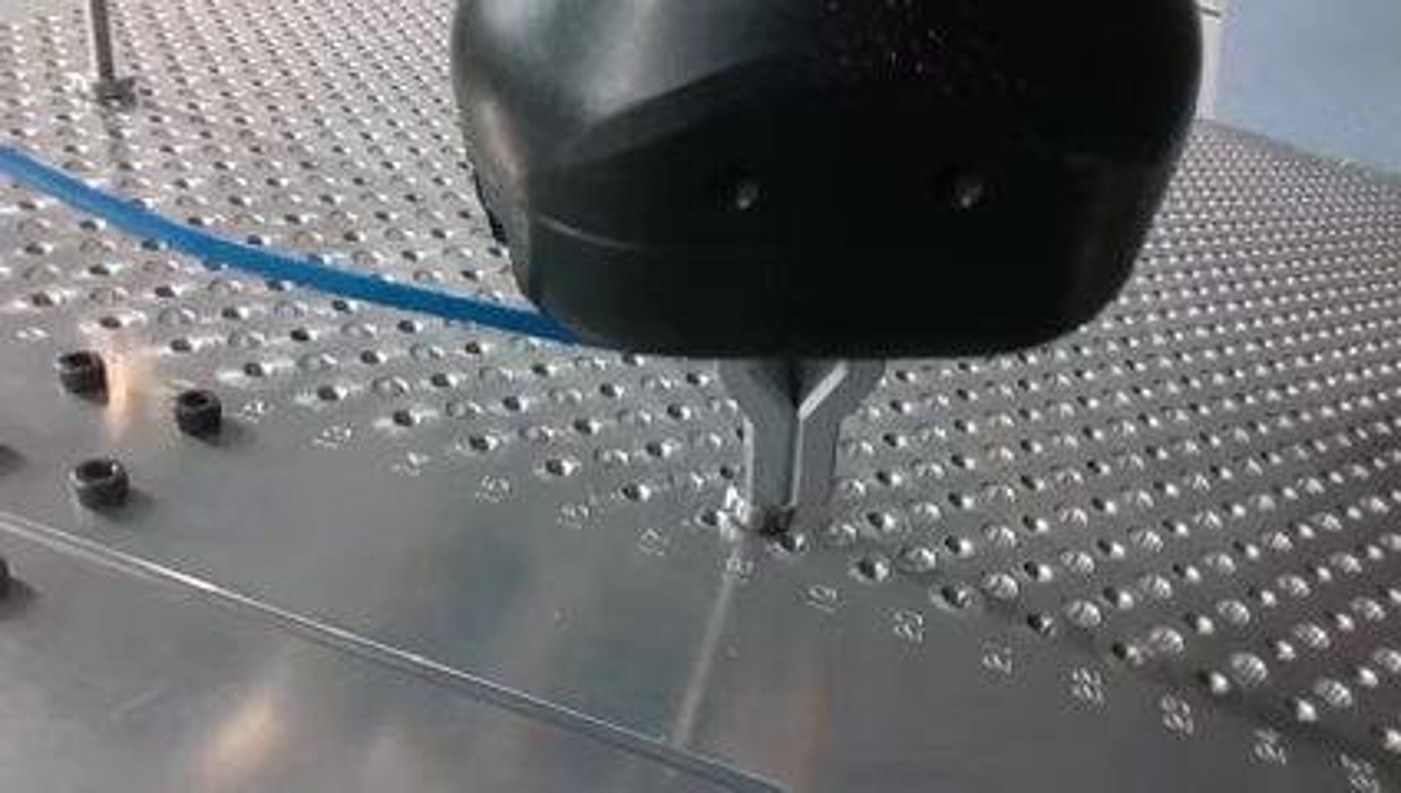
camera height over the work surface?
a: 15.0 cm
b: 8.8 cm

a

